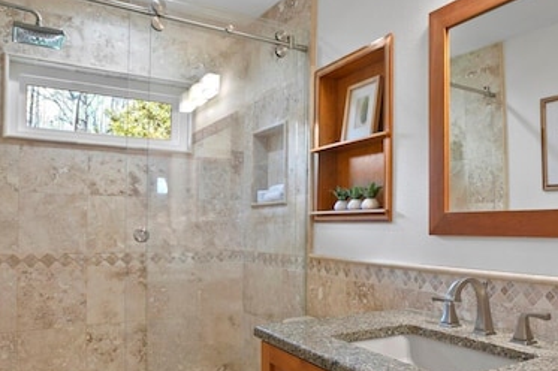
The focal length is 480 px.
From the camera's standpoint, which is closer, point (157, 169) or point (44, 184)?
point (157, 169)

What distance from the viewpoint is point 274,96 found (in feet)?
8.18

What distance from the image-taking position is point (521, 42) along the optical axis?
4.42 feet

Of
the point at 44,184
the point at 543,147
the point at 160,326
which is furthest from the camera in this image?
the point at 44,184

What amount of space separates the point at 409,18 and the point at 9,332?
2421 millimetres

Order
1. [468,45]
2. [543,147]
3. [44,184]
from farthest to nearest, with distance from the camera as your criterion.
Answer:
[44,184] > [468,45] > [543,147]

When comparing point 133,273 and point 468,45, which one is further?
point 133,273

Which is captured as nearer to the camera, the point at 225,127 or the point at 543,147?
the point at 543,147

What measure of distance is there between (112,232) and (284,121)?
1158 mm

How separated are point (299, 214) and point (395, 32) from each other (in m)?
0.98

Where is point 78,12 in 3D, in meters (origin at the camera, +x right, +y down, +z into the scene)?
(-1.05, -0.92, 2.89)

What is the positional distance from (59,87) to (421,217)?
7.19 feet

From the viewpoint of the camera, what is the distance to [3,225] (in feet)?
8.66

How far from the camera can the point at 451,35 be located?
159 cm

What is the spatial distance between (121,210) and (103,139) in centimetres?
41

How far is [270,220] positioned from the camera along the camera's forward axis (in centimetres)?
243

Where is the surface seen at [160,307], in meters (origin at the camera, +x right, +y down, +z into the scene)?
(-0.54, 0.57, 2.30)

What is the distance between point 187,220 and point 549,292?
163 cm

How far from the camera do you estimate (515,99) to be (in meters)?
1.34

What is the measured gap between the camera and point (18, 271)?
2640mm

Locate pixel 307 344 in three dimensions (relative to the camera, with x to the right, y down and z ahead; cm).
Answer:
(8, 42, 123)

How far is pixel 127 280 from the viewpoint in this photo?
2.82 meters

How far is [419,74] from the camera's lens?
68.2 inches
